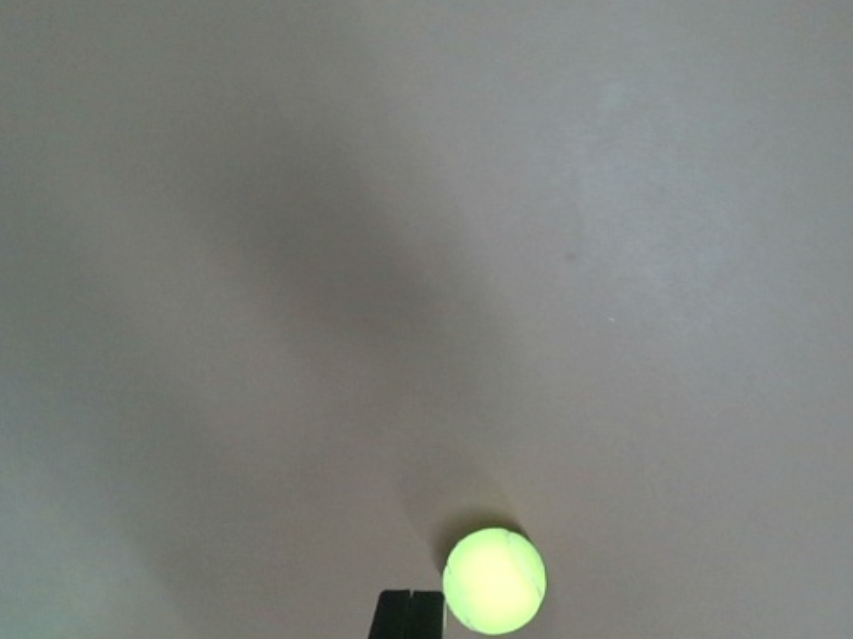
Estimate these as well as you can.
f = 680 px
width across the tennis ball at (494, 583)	6.4 cm
